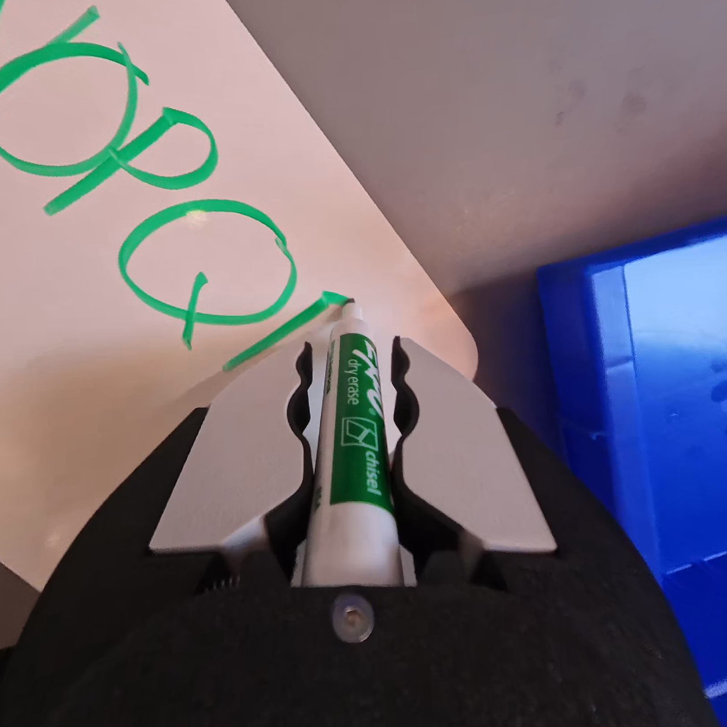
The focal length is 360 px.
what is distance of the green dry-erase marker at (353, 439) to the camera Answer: ~81 mm
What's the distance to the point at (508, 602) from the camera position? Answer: ~52 mm
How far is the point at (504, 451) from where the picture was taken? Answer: ~82 mm
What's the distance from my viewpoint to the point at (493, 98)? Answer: ~152 mm
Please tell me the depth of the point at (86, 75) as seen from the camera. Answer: ~129 mm
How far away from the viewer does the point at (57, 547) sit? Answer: ~159 mm
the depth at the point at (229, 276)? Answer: ~149 mm
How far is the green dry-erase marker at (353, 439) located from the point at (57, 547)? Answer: ~172 mm
